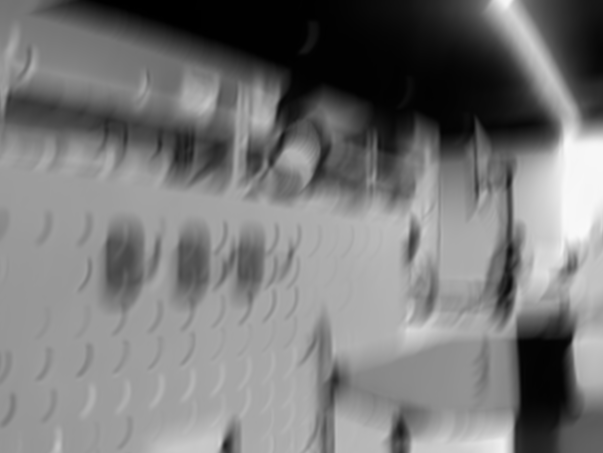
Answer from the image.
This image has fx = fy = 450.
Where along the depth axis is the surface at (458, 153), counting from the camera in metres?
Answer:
5.423
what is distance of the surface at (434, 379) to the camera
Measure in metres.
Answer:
0.104
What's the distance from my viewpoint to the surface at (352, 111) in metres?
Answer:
4.769
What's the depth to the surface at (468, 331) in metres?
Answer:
0.105
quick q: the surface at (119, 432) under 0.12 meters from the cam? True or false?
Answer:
False.
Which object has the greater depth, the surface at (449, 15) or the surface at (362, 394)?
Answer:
surface at (449, 15)
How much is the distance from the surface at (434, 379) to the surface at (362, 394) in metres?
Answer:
0.019
